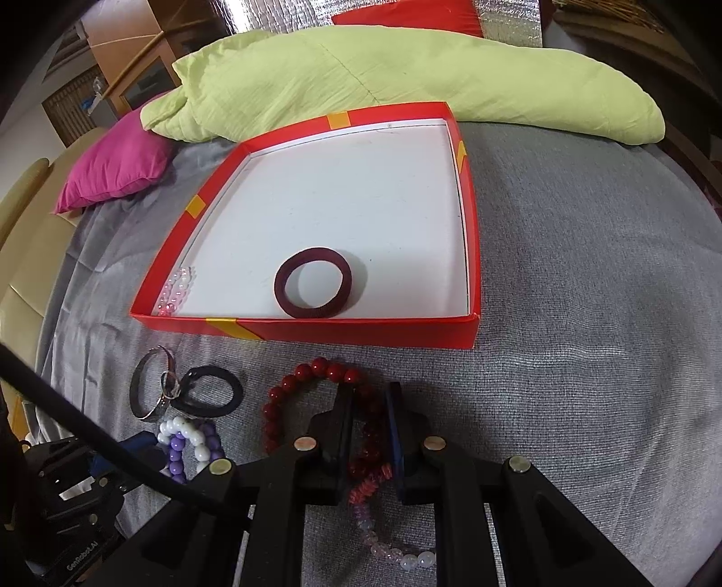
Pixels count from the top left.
<question>depth check: the surface at (346, 428) vs the surface at (270, 97), which is farther</question>
<answer>the surface at (270, 97)</answer>
<question>depth check: the surface at (552, 118) vs the surface at (478, 414), which is farther</question>
<answer>the surface at (552, 118)</answer>
<question>depth check: the surface at (392, 267) vs the surface at (224, 208), which is farther</question>
<answer>the surface at (224, 208)</answer>
<question>Give me the depth of the surface at (506, 284). In centimetres, please. A rough figure will do.</question>
<answer>14 centimeters</answer>
<question>distance the surface at (392, 267) and the surface at (346, 428)
In centimetres, please. A rough figure will do.</question>
<answer>10 centimeters</answer>
<question>How much is the distance from the surface at (552, 118) to the surface at (270, 97)? In centimetres, please. A rough figure will do.</question>
<answer>37 centimeters</answer>
<question>Please estimate how far the surface at (478, 414) lies from the surface at (224, 208). In centimetres, please. A rough figure will do.</question>
<answer>30 centimeters</answer>
